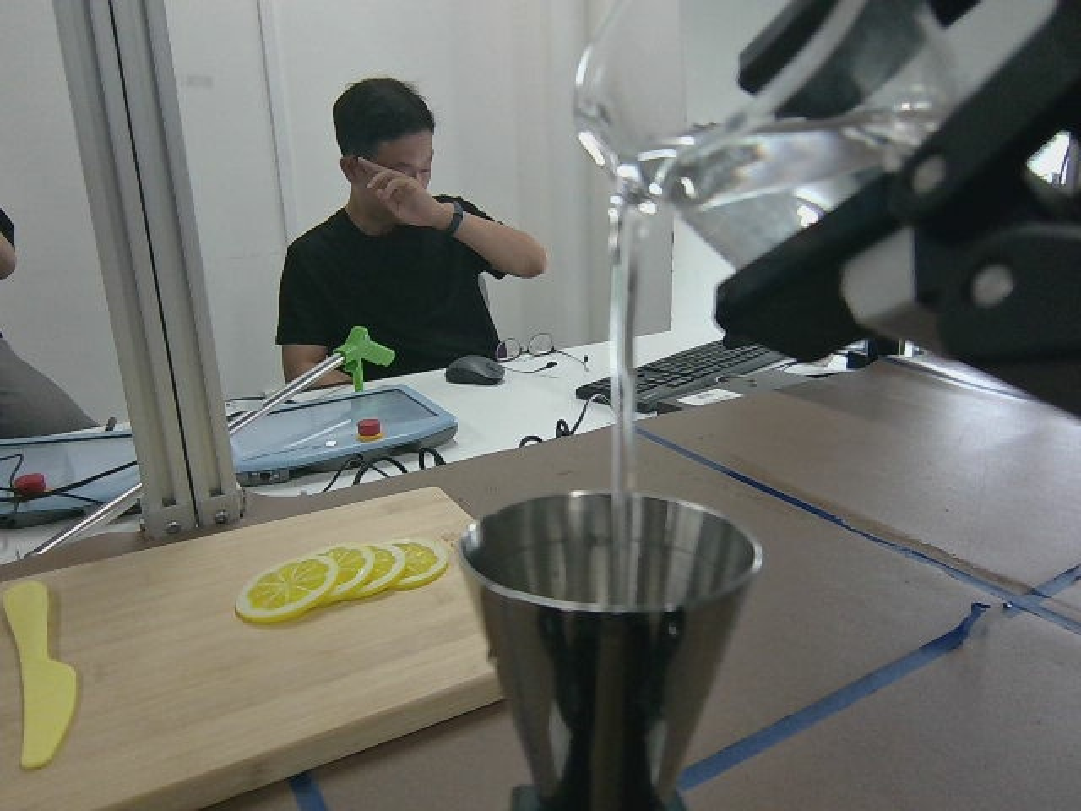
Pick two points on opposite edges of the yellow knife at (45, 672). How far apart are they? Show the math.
True span: about 2.5 cm
Edges: (21, 675), (73, 670)
Apparent span = sqrt((73 - 21)^2 + (675 - 670)^2) = 52 px
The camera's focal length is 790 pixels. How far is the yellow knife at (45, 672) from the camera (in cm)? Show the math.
Depth = focal length * true span / apparent span = 790 * 2.5 / 52 = 38.0 cm
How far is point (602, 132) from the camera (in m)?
0.153
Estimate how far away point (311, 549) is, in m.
0.511
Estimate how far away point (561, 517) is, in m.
0.148
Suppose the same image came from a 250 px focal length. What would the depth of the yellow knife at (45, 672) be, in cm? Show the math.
Depth = focal length * true span / apparent span = 250 * 2.5 / 52 = 12.0 cm
